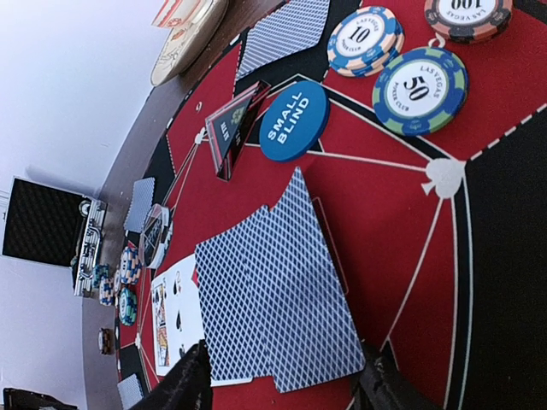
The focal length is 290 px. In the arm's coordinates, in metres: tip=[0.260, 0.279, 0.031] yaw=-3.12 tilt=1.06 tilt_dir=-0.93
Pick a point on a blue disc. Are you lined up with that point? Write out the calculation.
Blue disc: pixel (295, 120)
Spot straight below the gripper: (313, 351)
Offset right in the picture ≈ -0.006 m
Offset up in the picture ≈ 0.111 m
Picture right, in the arm's axes = (cos(yaw), sin(yaw)) = (cos(-3.12), sin(-3.12)) = (-1.000, -0.022)
Picture up, in the arm's axes = (-sin(yaw), cos(yaw)) = (0.022, -1.000)
Move = offset right × picture right + offset up × picture up = -0.006 × (-1.000, -0.022) + 0.111 × (0.022, -1.000) = (0.008, -0.111) m
New position = tip + move = (0.260, 0.279) + (0.008, -0.111) = (0.268, 0.168) m
Length of the move = √(0.008² + (-0.111)²) = 0.111 m
Lined up (within 0.02 m)? 0.111 ≥ 0.02, so no
